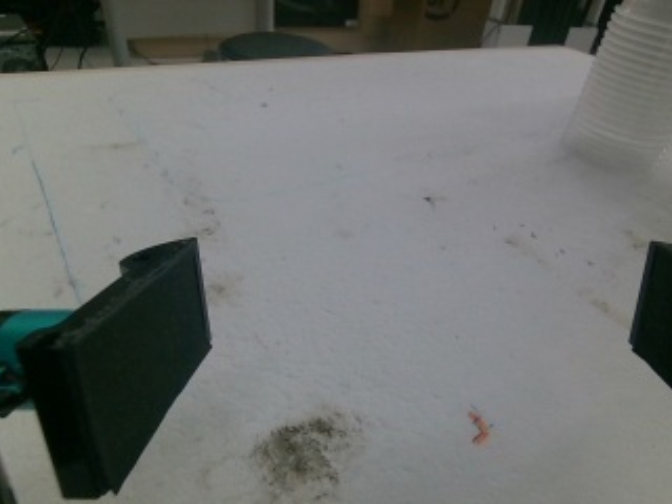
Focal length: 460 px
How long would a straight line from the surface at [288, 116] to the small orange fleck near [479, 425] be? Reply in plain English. approx 10.0 in
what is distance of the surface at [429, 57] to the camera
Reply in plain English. I'd estimate 21.1 in.
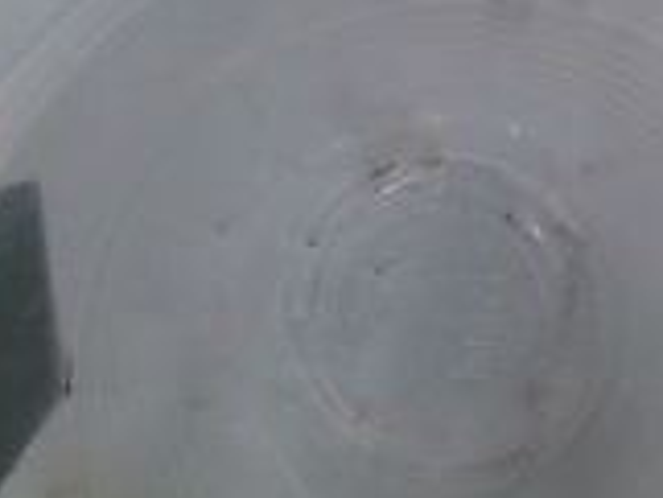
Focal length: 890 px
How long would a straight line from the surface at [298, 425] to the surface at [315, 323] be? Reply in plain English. approx 0.6 in
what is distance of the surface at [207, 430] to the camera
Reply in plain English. I'd estimate 5.5 in.
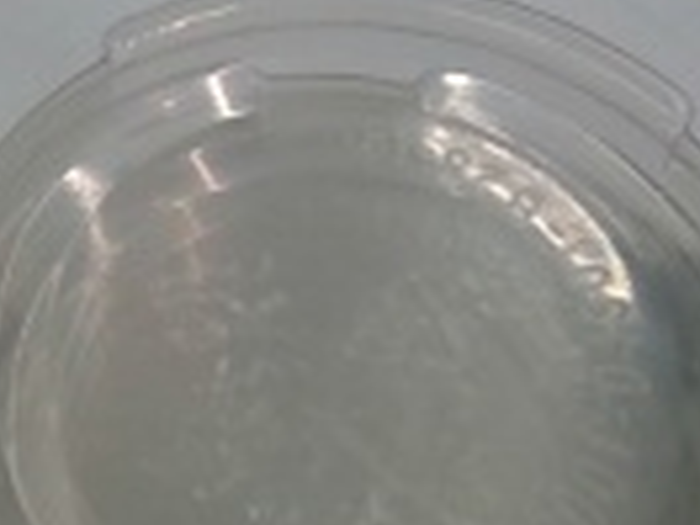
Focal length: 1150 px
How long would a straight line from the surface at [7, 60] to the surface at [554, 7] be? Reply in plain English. approx 6.1 in
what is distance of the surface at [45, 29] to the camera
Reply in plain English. I'd estimate 12.4 in.
